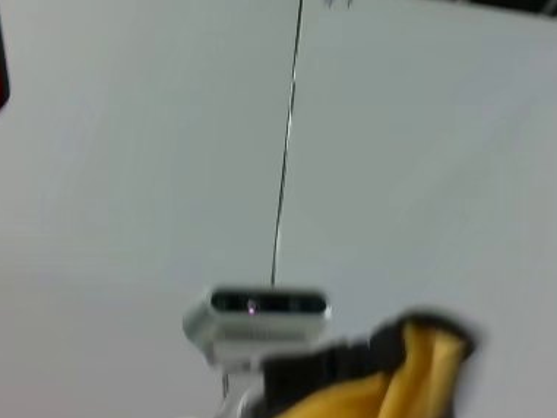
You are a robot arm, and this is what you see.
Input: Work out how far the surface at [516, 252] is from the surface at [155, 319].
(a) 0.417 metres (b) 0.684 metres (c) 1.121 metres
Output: (a)
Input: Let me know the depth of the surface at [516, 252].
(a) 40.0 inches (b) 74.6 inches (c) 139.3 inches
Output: (a)
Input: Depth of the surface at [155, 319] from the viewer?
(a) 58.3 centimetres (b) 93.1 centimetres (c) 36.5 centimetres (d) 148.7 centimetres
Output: (b)
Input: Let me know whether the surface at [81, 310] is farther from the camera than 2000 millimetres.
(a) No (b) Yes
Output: (a)
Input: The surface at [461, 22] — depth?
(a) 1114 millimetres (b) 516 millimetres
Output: (a)
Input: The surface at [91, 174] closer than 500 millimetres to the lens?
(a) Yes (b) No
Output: (b)
